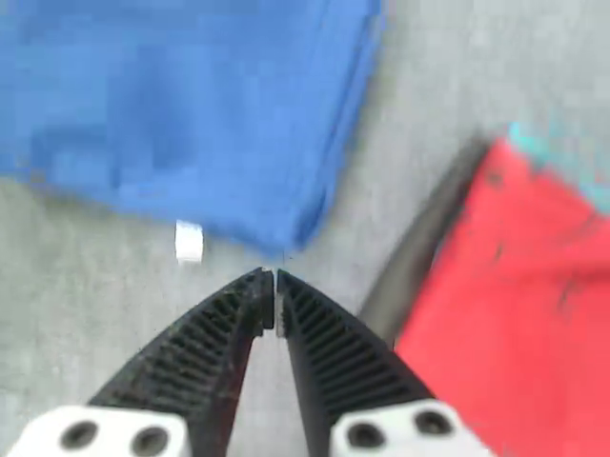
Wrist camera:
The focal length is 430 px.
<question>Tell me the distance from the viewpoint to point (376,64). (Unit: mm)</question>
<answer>about 231 mm</answer>
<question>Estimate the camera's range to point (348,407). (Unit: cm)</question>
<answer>about 8.4 cm</answer>
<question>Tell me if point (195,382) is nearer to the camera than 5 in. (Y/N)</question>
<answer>Y</answer>
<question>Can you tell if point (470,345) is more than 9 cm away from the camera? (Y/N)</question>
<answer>Y</answer>
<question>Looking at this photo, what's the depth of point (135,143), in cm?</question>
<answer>about 22.9 cm</answer>
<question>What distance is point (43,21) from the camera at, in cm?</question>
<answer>about 21.2 cm</answer>
